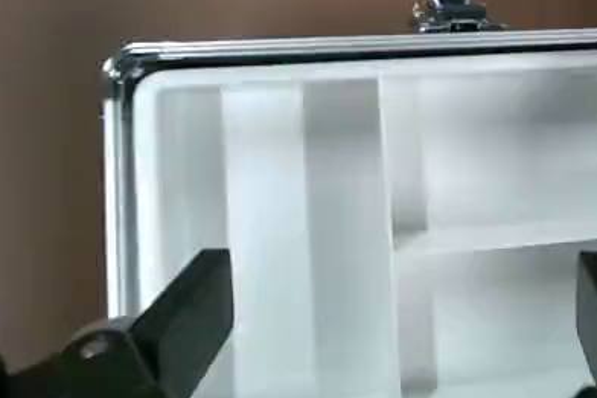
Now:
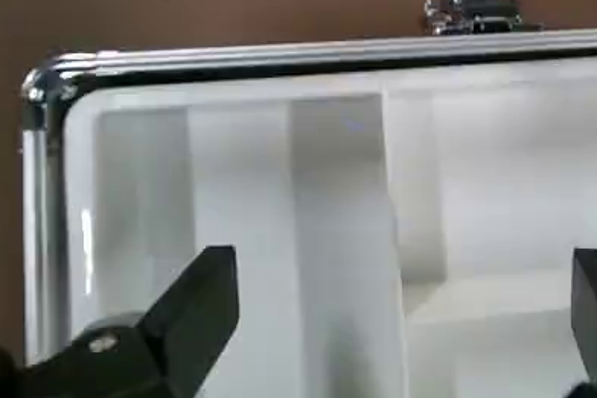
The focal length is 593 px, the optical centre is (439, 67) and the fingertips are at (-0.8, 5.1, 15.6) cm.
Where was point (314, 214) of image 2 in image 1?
[322, 172]
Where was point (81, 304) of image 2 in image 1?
[147, 249]
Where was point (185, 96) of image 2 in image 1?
[224, 78]
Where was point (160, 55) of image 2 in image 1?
[207, 45]
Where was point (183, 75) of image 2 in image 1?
[223, 61]
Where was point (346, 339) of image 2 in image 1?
[347, 275]
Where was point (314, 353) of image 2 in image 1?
[321, 285]
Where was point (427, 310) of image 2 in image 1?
[412, 250]
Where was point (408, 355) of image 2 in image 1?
[396, 290]
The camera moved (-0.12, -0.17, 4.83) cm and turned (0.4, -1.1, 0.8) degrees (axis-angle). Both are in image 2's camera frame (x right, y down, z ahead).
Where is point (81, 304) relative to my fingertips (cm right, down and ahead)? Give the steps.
Same point in image 1: (147, 249)
Lens distortion: small
Without the rotation = (147, 249) rotated by (-0.4, 1.1, -0.8) degrees = (163, 256)
Shift in x = 163 - 81 = 82 px
Pixels from centre = 163 - 439 = -276 px
Depth = (focal length * move right - pixels from centre * move ahead) / shift = (593 * (-0.12) - (-276) * 4.83) / 82 = (-71.16 - (-1333.08)) / 82 = 1261.92 / 82 = 15.4 cm
Right of the camera = (x - centre x) * depth / focal length = (81 - 439) * 15.4 / 593 = -9.3 cm
Down from the camera = (y - centre y) * depth / focal length = (304 - 67) * 15.4 / 593 = 6.2 cm
From the fingertips = (right, down, depth) - fingertips = (-9.3, 6.2, 15.4) - (-0.8, 5.1, 15.6) = (-8.5, 1.1, -0.2) cm
Is that point where the fingertips would close? no
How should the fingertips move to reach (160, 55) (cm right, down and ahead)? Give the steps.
Same point in image 1: (207, 45)
Lens distortion: small
Without the rotation = (207, 45) rotated by (-0.4, 1.1, -0.8) degrees = (220, 52)
Shift in x = 220 - 160 = 60 px
Pixels from centre = 220 - 439 = -219 px
Depth = (focal length * move right - pixels from centre * move ahead) / shift = (593 * (-0.12) - (-219) * 4.83) / 60 = (-71.16 - (-1057.77)) / 60 = 986.61 / 60 = 16.4 cm
Right of the camera = (x - centre x) * depth / focal length = (160 - 439) * 16.4 / 593 = -7.7 cm
Down from the camera = (y - centre y) * depth / focal length = (55 - 67) * 16.4 / 593 = -0.3 cm
From the fingertips = (right, down, depth) - fingertips = (-7.7, -0.3, 16.4) - (-0.8, 5.1, 15.6) = (-6.9, -5.4, 0.8) cm
Is that point where the fingertips would close? no
